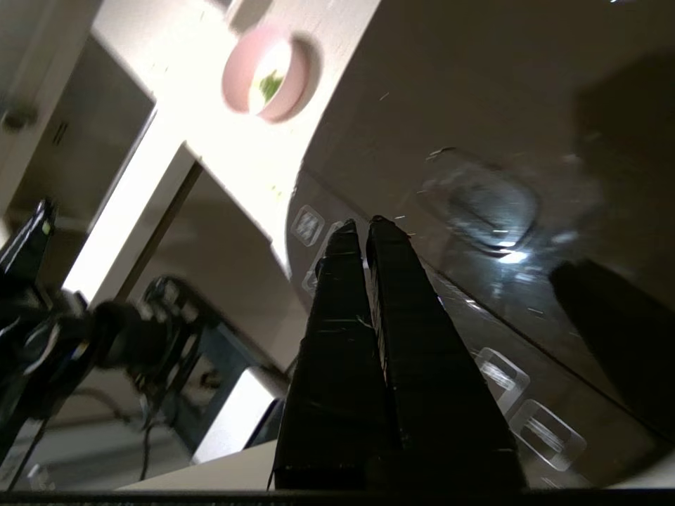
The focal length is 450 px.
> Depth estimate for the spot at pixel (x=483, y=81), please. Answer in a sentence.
It's 21.0 centimetres away.
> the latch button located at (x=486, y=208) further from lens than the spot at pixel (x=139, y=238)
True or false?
false
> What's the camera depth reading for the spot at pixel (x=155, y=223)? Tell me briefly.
75.0 centimetres.
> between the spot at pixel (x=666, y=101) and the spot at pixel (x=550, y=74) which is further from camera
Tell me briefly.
Probably the spot at pixel (x=550, y=74).
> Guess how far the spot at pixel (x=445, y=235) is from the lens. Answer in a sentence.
It's roughly 21.5 centimetres from the lens.
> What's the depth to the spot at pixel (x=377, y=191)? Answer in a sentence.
That's 24.3 centimetres.
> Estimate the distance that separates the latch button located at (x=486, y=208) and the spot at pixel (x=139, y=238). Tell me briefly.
roughly 67.5 centimetres
